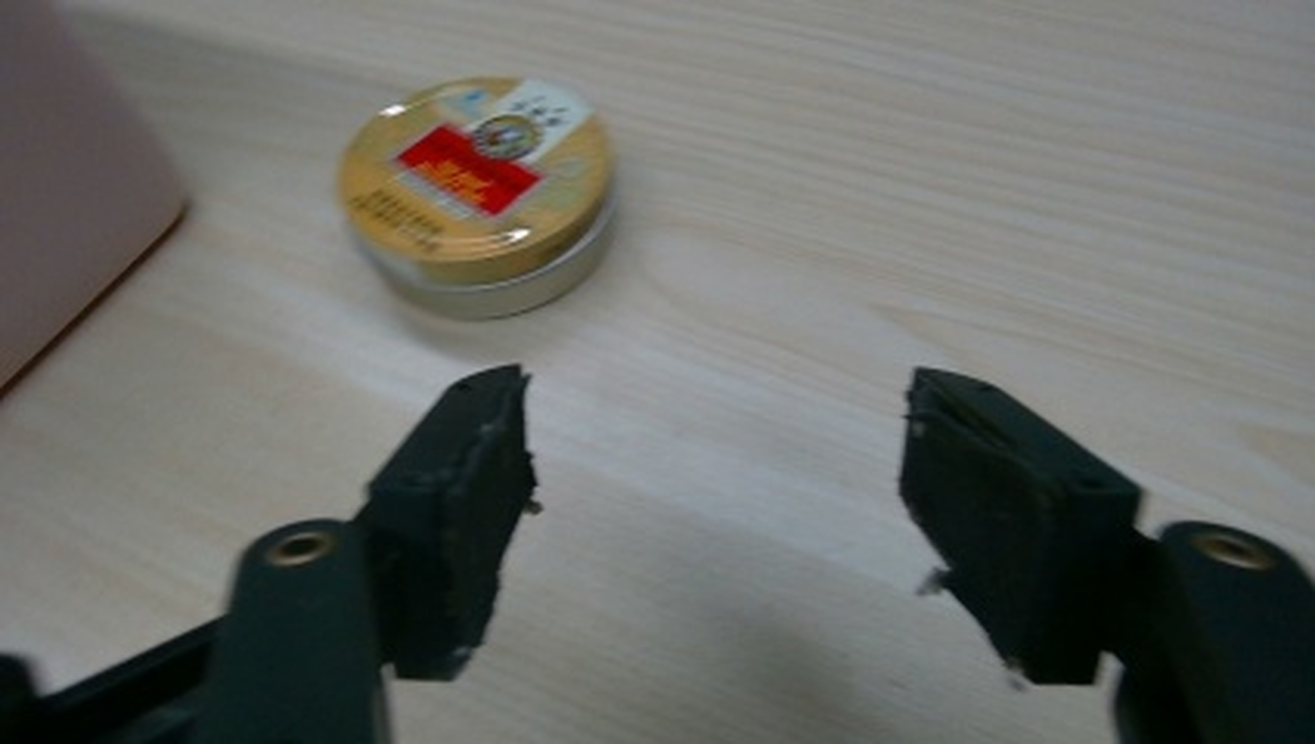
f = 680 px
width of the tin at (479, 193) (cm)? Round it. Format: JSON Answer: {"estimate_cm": 7}
